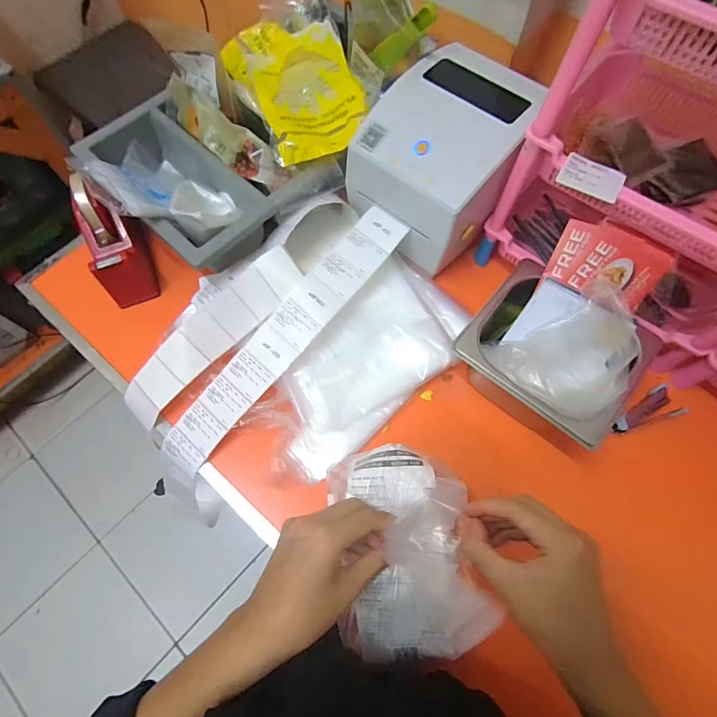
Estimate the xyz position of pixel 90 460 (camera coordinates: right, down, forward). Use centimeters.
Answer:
(-88.9, 34.0, 125.5)

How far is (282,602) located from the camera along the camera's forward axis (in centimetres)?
25.5

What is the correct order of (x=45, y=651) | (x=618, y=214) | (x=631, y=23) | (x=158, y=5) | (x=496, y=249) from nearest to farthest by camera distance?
(x=631, y=23)
(x=618, y=214)
(x=496, y=249)
(x=158, y=5)
(x=45, y=651)

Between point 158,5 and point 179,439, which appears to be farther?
point 158,5

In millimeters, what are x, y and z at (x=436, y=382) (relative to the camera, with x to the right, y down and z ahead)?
(102, 32, 523)

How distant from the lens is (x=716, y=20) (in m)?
0.286

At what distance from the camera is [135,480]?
4.047ft

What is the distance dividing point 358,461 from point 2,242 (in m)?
1.155

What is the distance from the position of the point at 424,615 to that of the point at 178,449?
335mm

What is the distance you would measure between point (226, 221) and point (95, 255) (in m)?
0.184

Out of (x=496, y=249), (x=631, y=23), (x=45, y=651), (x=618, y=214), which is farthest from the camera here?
(x=45, y=651)

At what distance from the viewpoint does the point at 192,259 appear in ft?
1.543

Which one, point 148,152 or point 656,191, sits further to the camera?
point 148,152

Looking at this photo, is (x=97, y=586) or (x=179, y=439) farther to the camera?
(x=97, y=586)

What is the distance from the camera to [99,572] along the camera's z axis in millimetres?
1168

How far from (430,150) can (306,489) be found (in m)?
0.417

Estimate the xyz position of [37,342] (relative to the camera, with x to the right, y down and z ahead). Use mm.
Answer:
(-1000, -48, 1190)

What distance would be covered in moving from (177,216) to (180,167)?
16.4cm

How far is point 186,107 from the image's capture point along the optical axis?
0.517 m

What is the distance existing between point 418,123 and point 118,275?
0.410 metres

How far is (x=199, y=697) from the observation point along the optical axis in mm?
239

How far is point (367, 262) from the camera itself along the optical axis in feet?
1.677

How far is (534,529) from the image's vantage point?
0.278 metres
